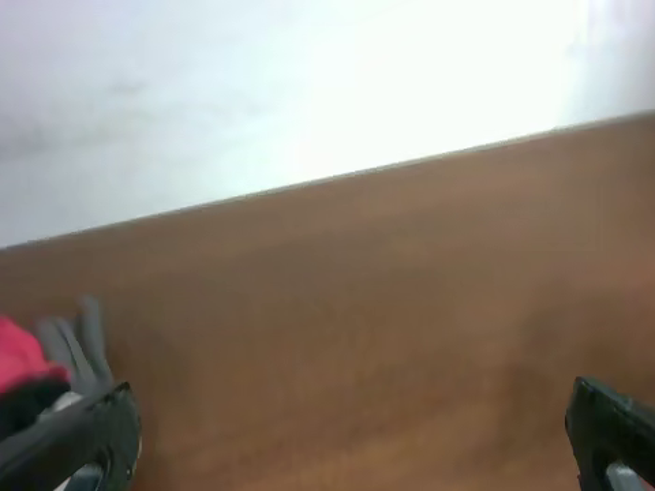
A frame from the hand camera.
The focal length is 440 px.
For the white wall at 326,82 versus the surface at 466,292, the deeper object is the white wall at 326,82.
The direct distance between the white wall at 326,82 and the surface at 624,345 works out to 460 mm.
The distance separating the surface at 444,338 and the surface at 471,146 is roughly 433 mm.
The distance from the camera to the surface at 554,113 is 719 mm.
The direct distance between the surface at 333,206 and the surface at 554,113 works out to 431 mm.
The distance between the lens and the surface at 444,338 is 373 mm.
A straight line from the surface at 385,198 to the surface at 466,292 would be 210 mm long.
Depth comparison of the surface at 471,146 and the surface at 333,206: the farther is the surface at 471,146.
